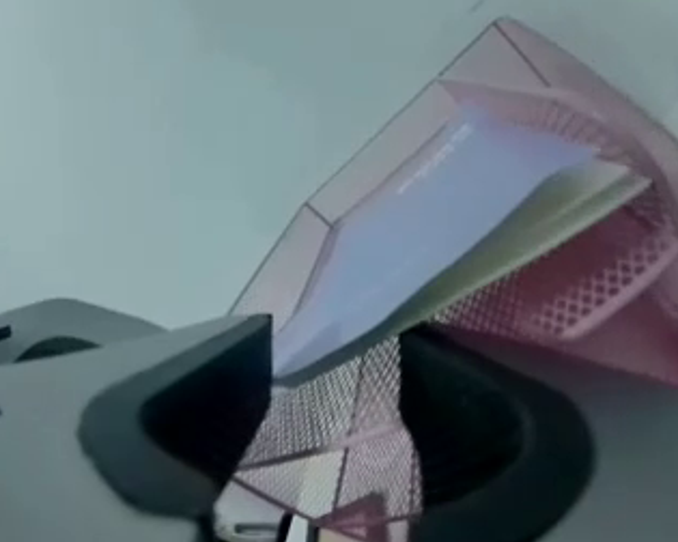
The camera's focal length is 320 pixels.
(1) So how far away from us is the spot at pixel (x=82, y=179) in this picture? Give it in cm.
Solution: 56.3 cm
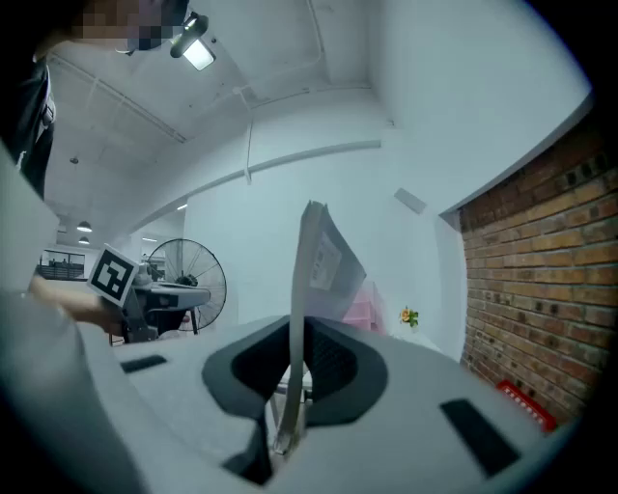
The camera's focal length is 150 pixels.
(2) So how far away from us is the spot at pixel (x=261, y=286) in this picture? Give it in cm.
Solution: 111.9 cm
